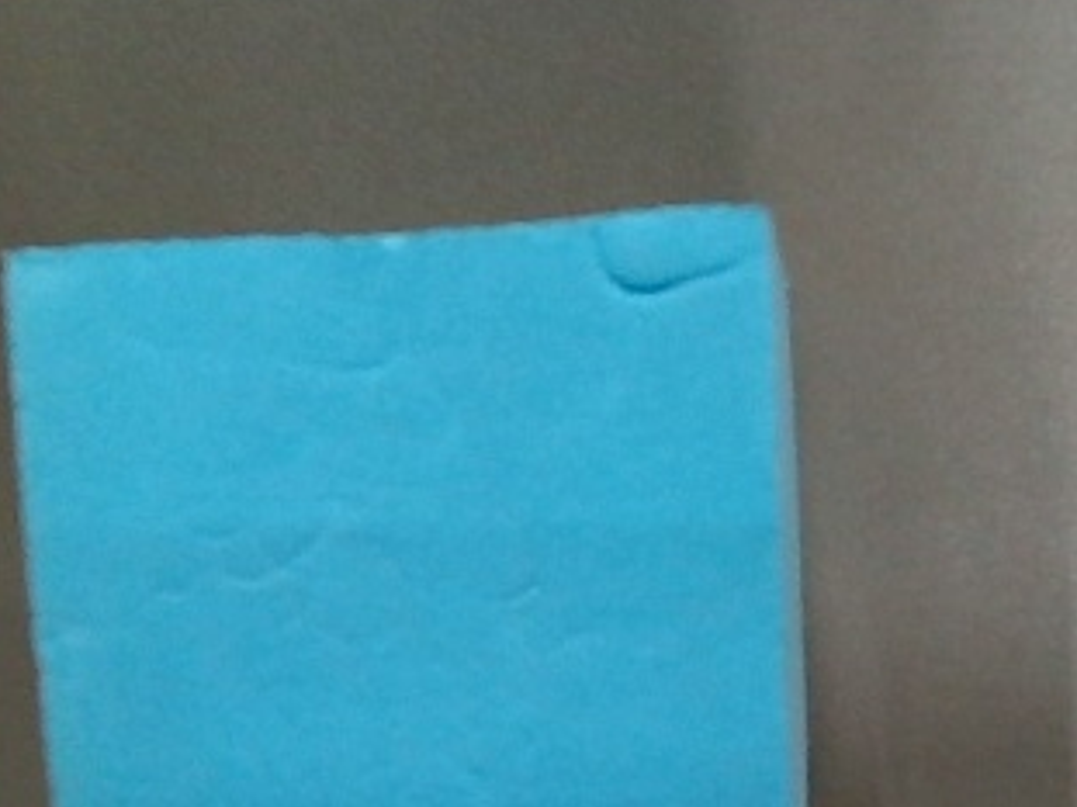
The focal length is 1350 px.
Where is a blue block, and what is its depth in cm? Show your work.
Position in the image: (413, 521)
Endpoints: (36, 649), (793, 600)
Size in pixels = √((793 − 36)² + (649 − 600)²) = 759 px
True size ≈ 5.9 cm
Depth = focal length × true size / size in pixels = 1350 × 5.9 / 759 = 10.5 cm
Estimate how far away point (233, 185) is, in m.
0.161
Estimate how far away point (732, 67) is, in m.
0.153
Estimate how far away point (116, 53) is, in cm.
16.2
